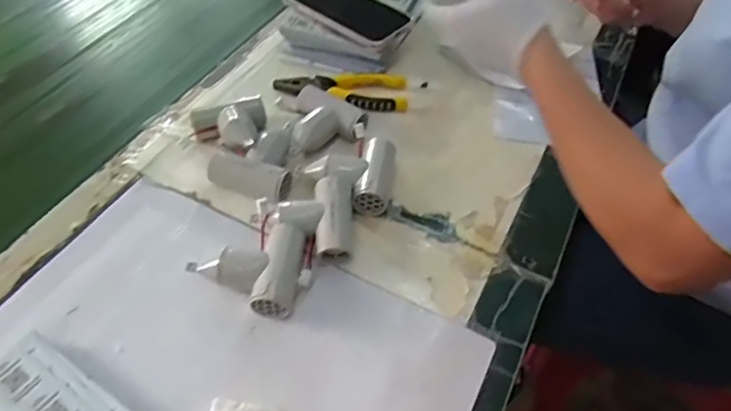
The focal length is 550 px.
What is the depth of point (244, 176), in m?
0.53
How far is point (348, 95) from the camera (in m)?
0.63
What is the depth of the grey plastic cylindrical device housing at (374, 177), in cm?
53.8
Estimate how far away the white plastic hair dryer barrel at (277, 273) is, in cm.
47.0
